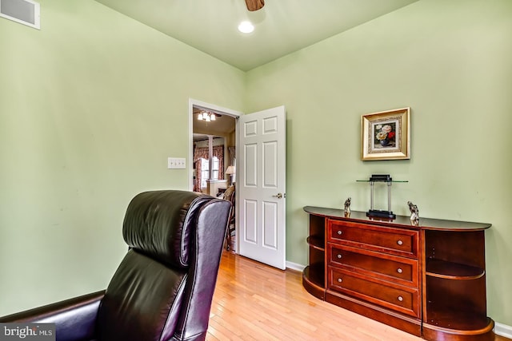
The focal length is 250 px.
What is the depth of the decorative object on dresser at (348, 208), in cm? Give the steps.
Edges: (348, 197), (346, 217)
Physical span ≈ 19.4 cm
Span in the image = √((348 − 346)² + (217 − 197)²) = 20 px
Distance from the camera = focal length × physical span / span in the image = 250 × 19.4 / 20 = 242.5 cm
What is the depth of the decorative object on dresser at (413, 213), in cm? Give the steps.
Edges: (411, 201), (415, 225)
Physical span ≈ 19.0 cm
Span in the image = √((415 − 411)² + (225 − 201)²) = 24 px
Distance from the camera = focal length × physical span / span in the image = 250 × 19.0 / 24 = 197.9 cm
